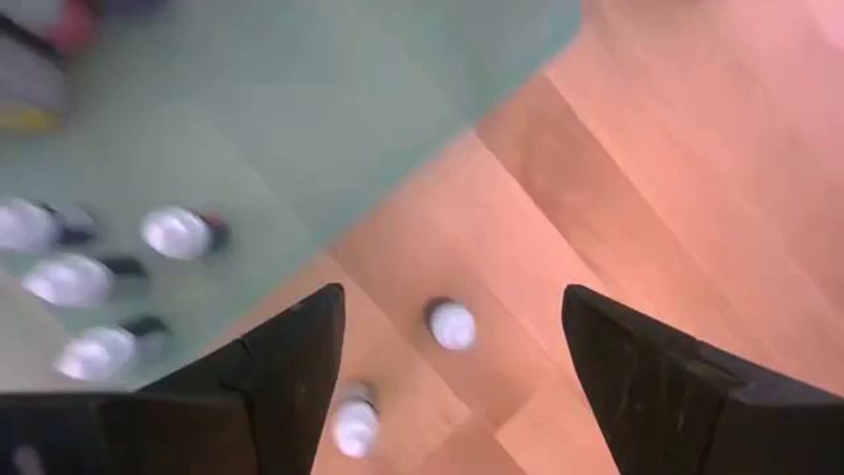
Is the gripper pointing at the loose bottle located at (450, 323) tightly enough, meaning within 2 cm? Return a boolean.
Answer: False
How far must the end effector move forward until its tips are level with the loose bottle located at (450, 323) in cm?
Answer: Approx. 6.5 cm
